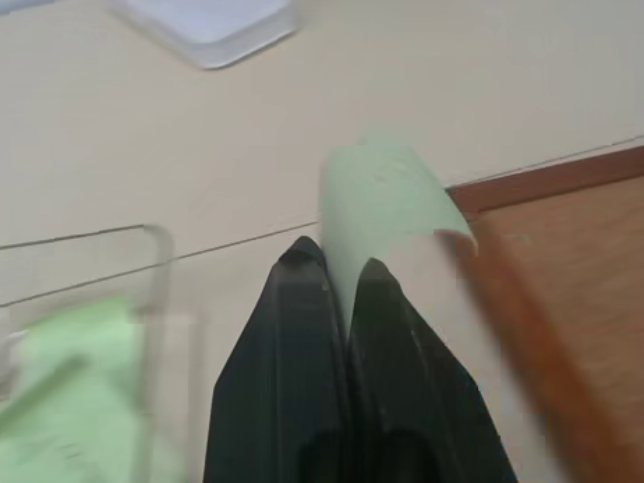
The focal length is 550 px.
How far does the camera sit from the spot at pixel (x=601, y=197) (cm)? 27.1 cm
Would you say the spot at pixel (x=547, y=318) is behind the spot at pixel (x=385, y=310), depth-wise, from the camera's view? yes
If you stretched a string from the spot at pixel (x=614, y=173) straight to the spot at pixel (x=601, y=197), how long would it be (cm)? 2.0 cm
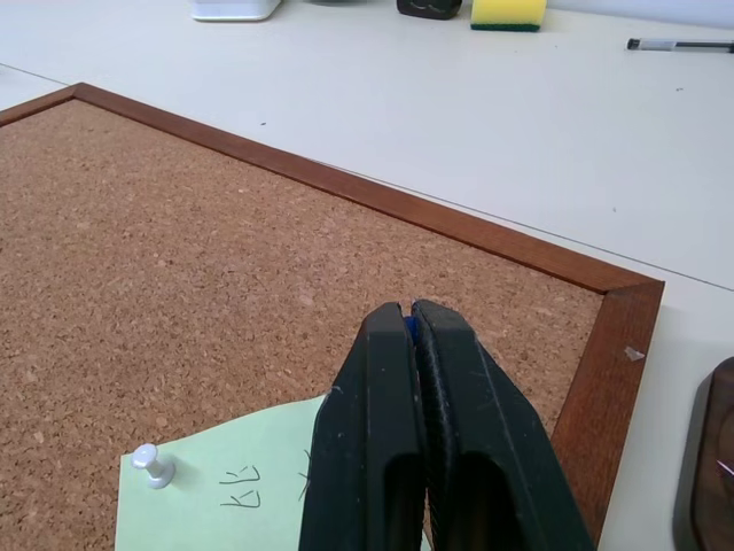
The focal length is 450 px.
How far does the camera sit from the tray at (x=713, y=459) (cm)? 12.7 cm
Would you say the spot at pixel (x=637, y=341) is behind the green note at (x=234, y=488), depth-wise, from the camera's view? yes
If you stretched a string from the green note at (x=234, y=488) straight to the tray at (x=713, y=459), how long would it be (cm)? 13.5 cm
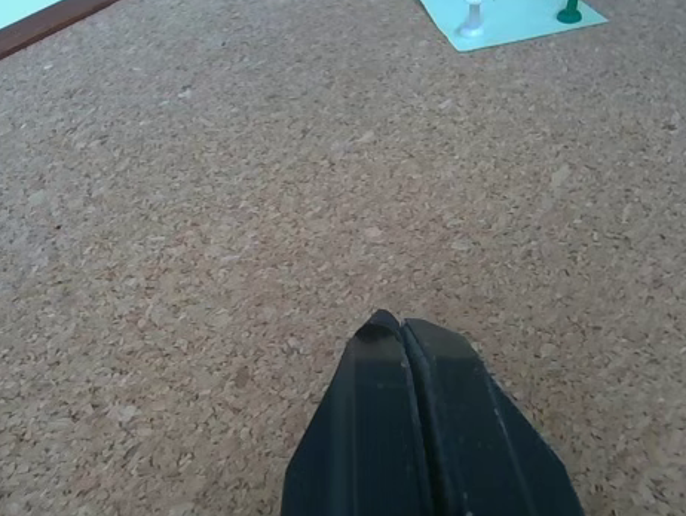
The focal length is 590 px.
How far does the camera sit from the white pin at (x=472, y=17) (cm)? 18.7 cm
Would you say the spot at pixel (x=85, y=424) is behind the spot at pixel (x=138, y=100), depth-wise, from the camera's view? no
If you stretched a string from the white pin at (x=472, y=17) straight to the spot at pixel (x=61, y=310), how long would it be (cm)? 14.8 cm
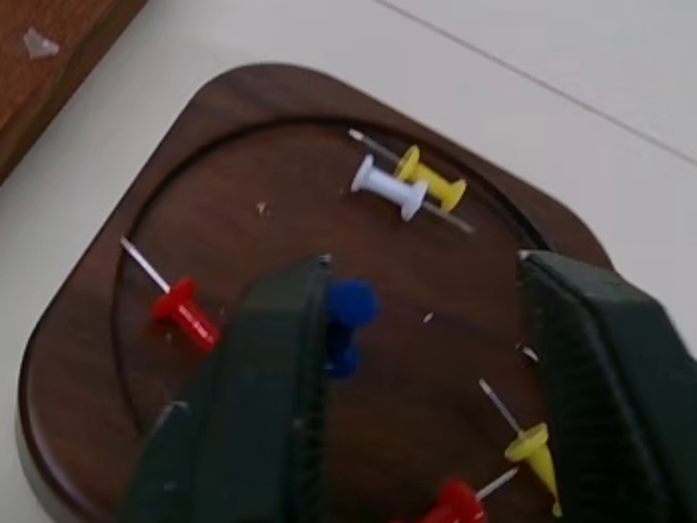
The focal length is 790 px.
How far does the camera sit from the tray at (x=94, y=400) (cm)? 11.0 cm
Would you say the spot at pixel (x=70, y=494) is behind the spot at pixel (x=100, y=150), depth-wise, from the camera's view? no
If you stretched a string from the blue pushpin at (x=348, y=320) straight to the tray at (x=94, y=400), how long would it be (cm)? 3.7 cm
